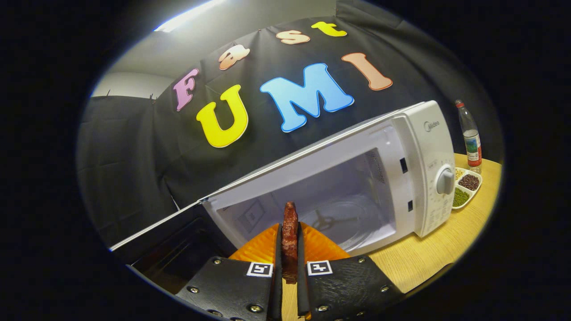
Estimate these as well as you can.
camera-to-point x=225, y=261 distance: 6.4 centimeters
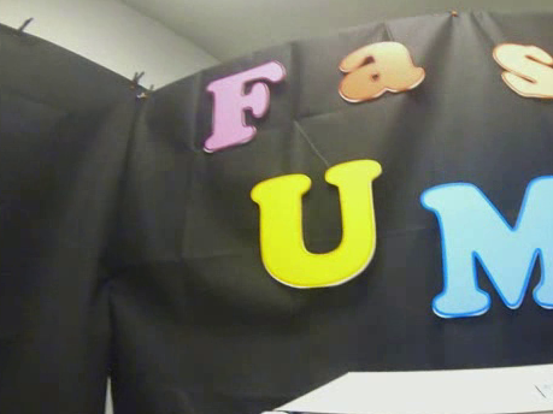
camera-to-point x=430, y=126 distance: 85.2 centimeters
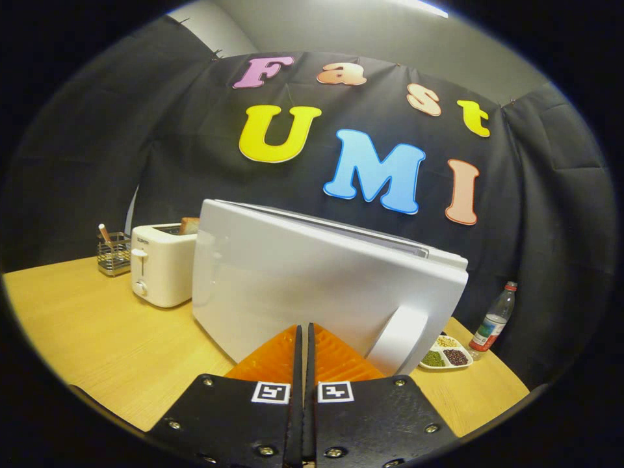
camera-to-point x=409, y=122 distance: 68.7 centimeters
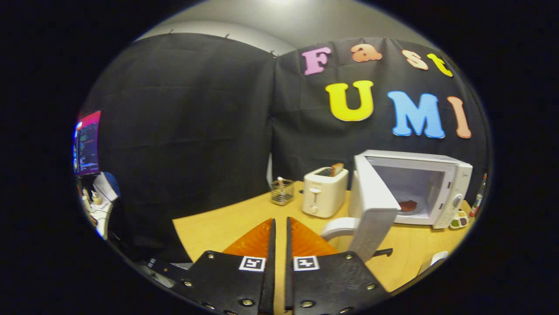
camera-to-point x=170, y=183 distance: 64.1 centimeters
